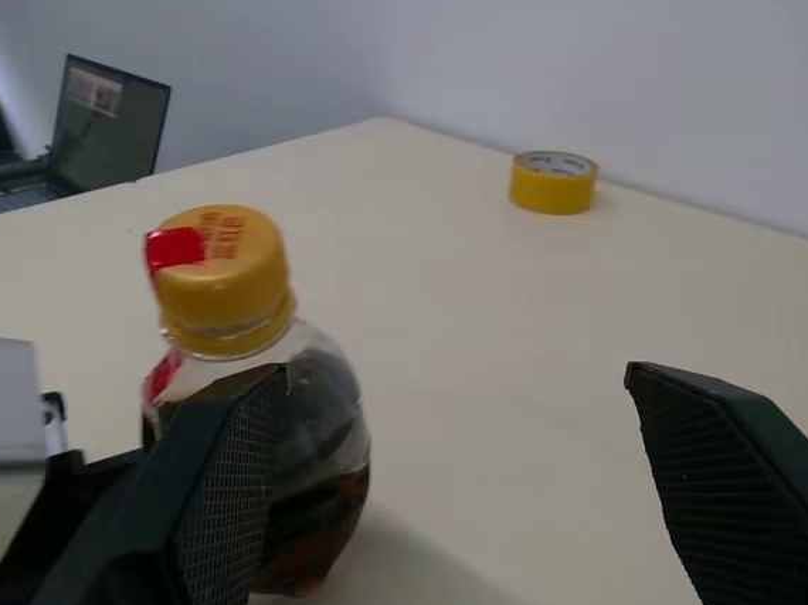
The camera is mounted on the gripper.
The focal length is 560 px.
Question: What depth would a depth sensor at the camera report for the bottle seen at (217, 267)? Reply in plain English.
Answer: 11.7 centimeters.

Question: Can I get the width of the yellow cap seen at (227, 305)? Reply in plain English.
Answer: I'd estimate 2.8 centimeters.

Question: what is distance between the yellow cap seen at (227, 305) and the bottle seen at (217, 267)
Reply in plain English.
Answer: About 0.8 centimeters.

